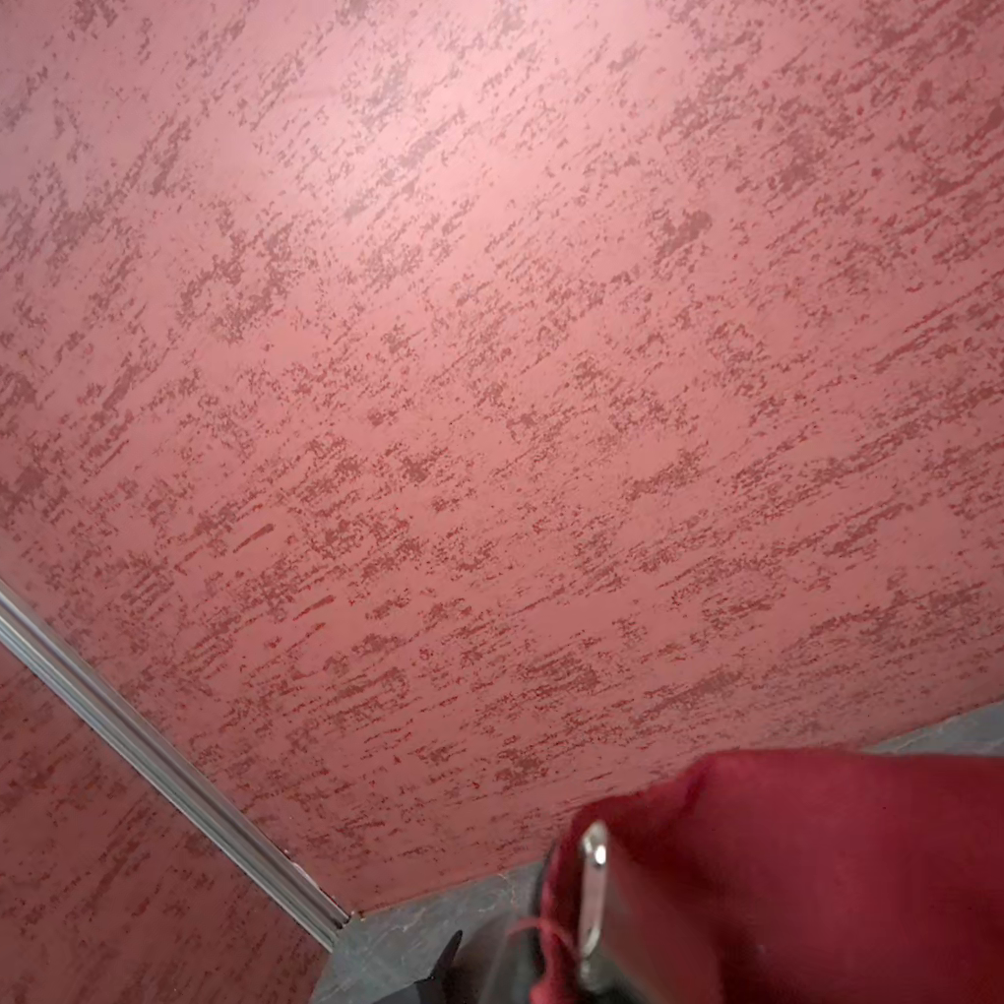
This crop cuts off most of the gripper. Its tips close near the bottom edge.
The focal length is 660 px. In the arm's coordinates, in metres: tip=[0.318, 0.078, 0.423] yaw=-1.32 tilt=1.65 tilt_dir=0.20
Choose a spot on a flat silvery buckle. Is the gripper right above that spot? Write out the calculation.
Flat silvery buckle: at (624, 941)
Going straight down, the gripper lands at: (574, 956)
Gap right in the picture ≈ 0.014 m
Gap up in the picture ≈ -0.011 m, ignoring height (the point only appears above the landing spot because of the viewpoint)
Picture right, in the arm's axes = (cos(yaw), sin(yaw)) = (cos(-1.32), sin(-1.32)) = (0.248, -0.969)
Picture up, in the arm's axes = (-sin(yaw), cos(yaw)) = (0.969, 0.248)
Move = gap right * picture right + gap up * picture up = 0.014 * (0.248, -0.969) + (-0.011) * (0.969, 0.248) = (-0.007, -0.016) m
Goal = tip + move = (0.318, 0.078) + (-0.007, -0.016) = (0.311, 0.062) m
Length of the move = sqrt((-0.007)^2 + (-0.016)^2) = 0.017 m
Lined up (within 0.02 m)? 0.017 < 0.02, so yes
